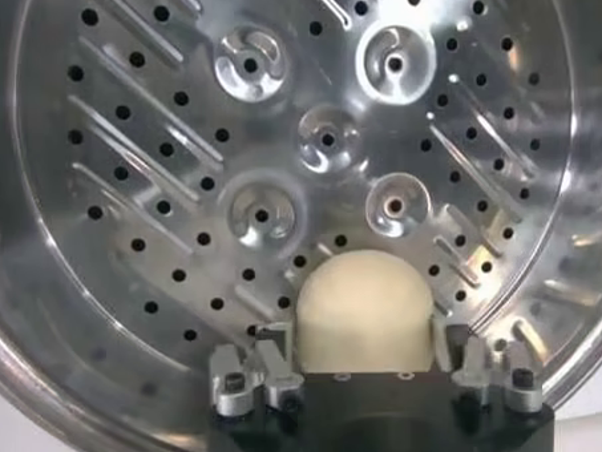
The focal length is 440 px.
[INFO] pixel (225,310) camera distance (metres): 0.237
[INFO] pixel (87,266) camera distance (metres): 0.223
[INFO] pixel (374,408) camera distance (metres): 0.144
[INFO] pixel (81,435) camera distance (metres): 0.164
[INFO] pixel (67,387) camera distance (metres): 0.170
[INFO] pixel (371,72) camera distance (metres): 0.217
